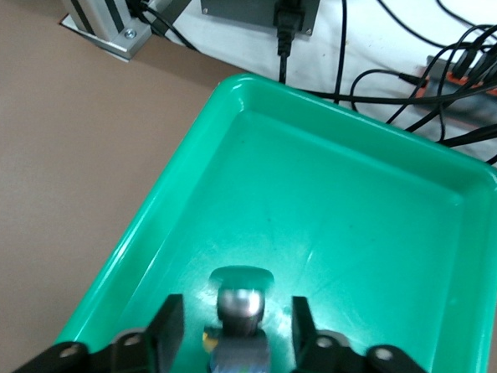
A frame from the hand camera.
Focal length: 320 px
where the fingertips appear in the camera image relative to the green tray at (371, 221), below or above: Below.
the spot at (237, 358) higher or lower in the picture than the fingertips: Lower.
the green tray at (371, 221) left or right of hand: Right.
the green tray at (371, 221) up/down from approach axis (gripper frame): Up 2.8 cm.
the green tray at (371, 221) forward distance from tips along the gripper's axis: 9.9 cm.
